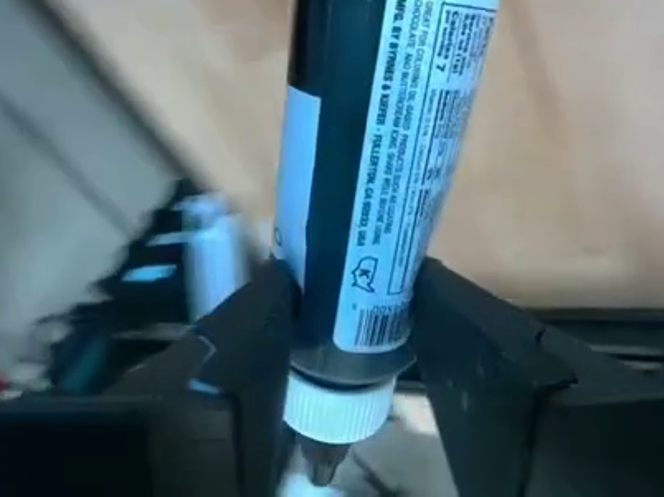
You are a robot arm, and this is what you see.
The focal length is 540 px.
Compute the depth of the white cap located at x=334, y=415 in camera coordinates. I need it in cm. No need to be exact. 10cm
